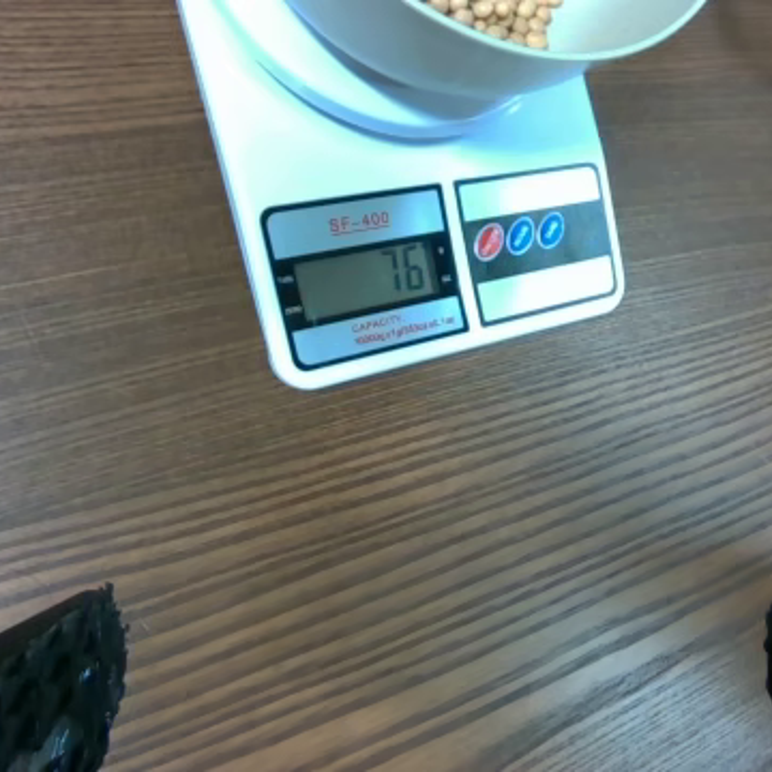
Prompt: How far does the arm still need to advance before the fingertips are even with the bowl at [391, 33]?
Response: ~13.6 centimeters

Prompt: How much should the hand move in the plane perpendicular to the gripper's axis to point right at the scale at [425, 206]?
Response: left by 1.4 centimeters / up by 2.0 centimeters

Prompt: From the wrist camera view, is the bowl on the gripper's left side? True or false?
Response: true

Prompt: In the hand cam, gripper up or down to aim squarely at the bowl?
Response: up

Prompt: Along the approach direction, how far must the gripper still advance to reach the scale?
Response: ~18.5 centimeters

